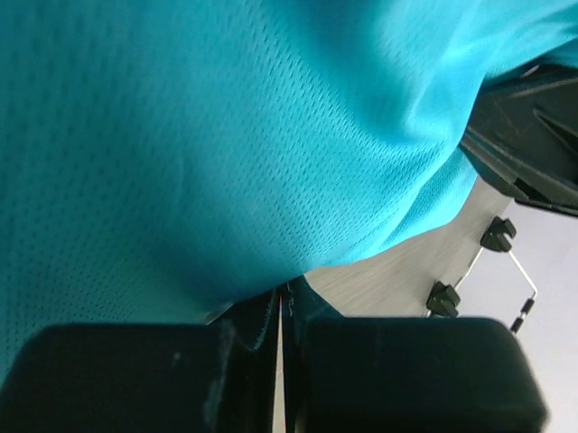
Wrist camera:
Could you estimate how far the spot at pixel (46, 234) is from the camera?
Approx. 7.0 cm.
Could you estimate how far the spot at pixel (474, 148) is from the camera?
Approx. 15.9 cm.
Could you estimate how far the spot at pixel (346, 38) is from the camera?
Approx. 8.5 cm.
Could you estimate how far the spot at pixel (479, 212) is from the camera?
Approx. 42.4 cm.
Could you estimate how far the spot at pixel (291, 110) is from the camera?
Approx. 8.8 cm.
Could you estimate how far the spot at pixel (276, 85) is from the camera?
Approx. 8.2 cm.
